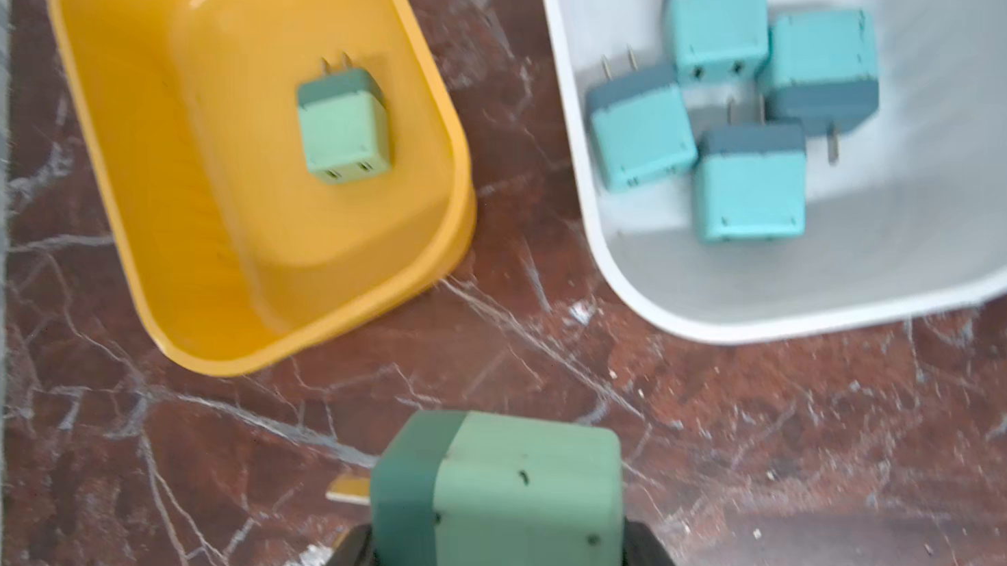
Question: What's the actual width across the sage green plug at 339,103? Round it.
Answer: 4 centimeters

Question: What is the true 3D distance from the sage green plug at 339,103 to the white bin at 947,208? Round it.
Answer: 27 centimeters

